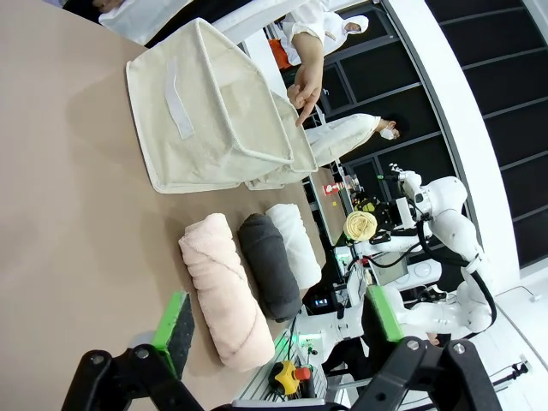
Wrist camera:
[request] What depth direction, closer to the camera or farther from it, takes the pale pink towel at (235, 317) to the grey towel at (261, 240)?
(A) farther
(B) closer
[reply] (A)
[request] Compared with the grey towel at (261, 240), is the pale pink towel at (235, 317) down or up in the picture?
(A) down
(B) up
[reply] (A)
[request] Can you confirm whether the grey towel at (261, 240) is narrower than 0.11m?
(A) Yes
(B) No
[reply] (A)
